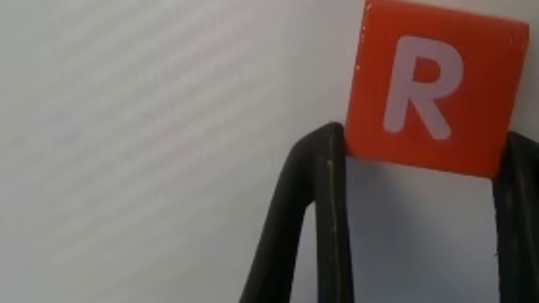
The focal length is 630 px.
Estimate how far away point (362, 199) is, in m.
0.13
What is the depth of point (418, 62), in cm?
11.0
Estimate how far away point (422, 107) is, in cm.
11.3
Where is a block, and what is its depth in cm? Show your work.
Position in the image: (441, 55)
Edge pixels: (355, 74), (513, 101)
Size in pixels = √((513 − 355)² + (101 − 74)²) = 160 px
True size ≈ 2.9 cm
Depth = focal length × true size ÷ size in pixels = 630 × 2.9 ÷ 160 = 11.4 cm
